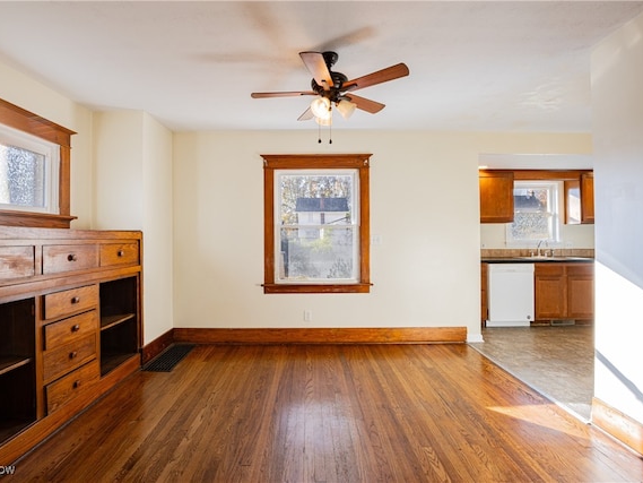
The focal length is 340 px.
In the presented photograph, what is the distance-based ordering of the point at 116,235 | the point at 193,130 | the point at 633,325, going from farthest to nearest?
the point at 193,130 > the point at 116,235 > the point at 633,325

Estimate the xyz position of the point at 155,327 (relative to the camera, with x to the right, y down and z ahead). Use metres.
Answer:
(-1.74, 0.90, 3.46)

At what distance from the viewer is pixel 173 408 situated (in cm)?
238

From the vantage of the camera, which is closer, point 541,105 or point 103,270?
point 103,270

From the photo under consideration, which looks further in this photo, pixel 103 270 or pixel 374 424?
pixel 103 270

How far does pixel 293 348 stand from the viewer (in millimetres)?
3695

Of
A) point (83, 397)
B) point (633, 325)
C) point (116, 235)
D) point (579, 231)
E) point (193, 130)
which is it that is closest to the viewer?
point (633, 325)

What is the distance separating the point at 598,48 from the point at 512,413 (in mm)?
2481

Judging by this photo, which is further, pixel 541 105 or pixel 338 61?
pixel 541 105

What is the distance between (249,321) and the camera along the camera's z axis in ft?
12.7

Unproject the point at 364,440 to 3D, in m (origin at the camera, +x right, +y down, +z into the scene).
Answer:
(0.25, 1.19, 2.01)

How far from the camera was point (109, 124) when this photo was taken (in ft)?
10.5

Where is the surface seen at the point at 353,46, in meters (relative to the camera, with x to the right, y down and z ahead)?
(0.20, -1.25, 2.16)

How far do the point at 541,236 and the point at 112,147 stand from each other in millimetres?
6117

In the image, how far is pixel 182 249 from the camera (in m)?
3.89

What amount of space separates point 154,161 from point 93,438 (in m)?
2.51

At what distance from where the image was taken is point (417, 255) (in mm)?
3941

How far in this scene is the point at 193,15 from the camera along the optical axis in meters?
1.83

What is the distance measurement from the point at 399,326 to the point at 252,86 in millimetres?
2925

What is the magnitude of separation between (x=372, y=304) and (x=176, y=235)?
2418mm

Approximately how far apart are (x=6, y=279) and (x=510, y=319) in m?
5.20

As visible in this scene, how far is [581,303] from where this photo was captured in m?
4.72

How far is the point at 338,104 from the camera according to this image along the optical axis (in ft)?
7.64
